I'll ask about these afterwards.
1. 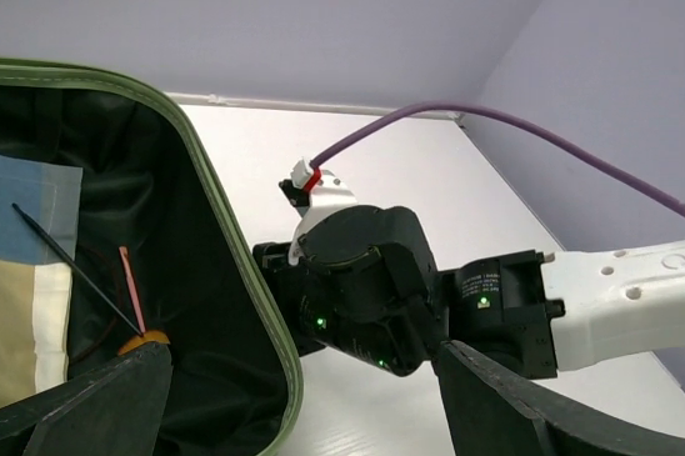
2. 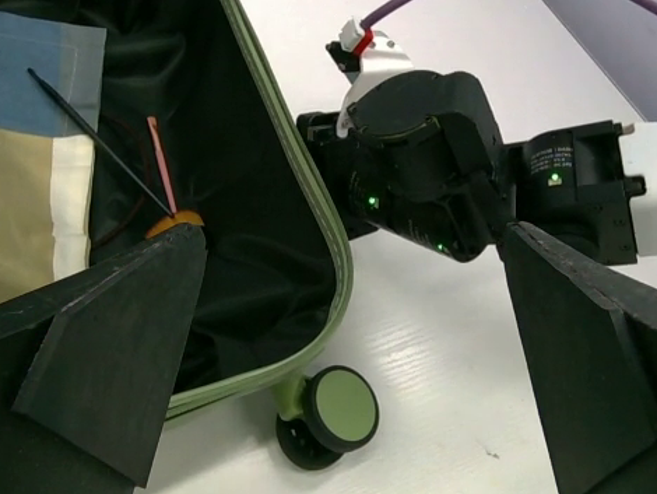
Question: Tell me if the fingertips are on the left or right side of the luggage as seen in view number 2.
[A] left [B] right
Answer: B

